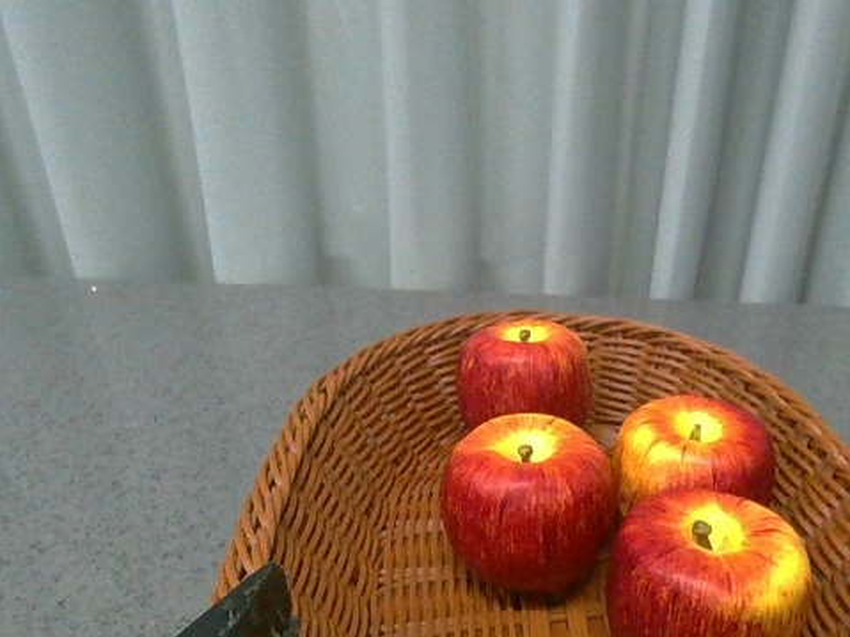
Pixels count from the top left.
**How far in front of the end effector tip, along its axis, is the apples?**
~0.13m

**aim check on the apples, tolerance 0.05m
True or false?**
false

